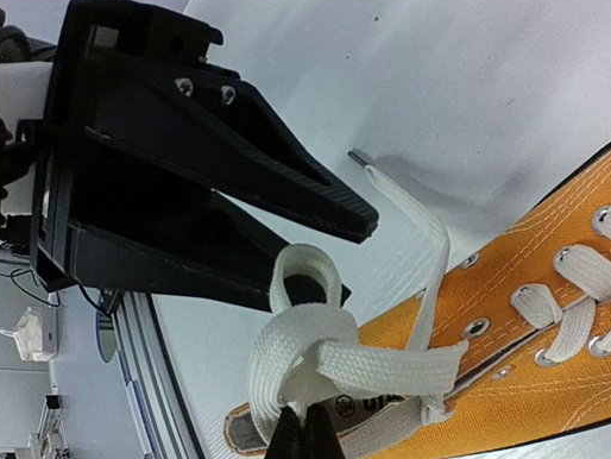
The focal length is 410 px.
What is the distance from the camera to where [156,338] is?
375mm

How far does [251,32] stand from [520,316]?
324 millimetres

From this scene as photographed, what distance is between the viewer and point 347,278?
0.222 m

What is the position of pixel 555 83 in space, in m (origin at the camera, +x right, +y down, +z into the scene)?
(0.110, -0.063, 0.148)

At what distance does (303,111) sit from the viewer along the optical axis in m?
0.267

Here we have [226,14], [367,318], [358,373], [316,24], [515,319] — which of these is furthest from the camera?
[226,14]

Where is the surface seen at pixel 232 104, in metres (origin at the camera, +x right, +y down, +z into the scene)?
(-0.024, -0.042, 0.131)

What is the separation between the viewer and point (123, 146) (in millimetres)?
100

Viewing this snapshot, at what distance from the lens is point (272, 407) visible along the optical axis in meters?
0.089

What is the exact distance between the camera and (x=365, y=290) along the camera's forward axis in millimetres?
212

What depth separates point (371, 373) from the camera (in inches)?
3.22

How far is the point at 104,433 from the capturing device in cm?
46.5

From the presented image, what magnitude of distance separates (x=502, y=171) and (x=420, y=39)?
92mm

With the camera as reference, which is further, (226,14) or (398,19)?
(226,14)

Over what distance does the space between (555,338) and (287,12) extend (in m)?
0.303

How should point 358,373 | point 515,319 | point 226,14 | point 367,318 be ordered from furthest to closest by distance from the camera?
point 226,14, point 367,318, point 515,319, point 358,373

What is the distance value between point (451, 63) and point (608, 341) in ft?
0.506

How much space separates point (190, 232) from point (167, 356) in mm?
274

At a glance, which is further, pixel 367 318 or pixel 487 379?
pixel 367 318

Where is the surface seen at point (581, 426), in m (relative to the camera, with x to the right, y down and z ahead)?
(0.090, 0.065, 0.102)

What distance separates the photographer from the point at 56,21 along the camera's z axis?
423 mm

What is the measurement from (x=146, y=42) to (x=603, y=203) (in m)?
0.156

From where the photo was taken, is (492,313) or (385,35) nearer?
(492,313)
